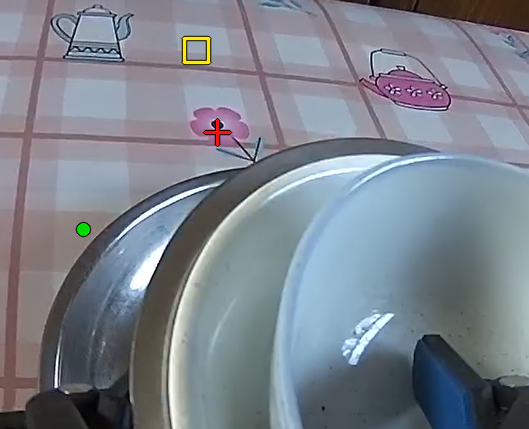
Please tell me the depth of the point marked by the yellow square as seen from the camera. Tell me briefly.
Looks like 36.9 cm.
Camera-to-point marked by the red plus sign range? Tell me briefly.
About 32.0 cm from the camera.
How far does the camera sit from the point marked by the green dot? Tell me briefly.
Roughly 25.6 cm from the viewpoint.
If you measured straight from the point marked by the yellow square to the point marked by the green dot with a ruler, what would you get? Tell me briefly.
Somewhere around 16.0 cm.
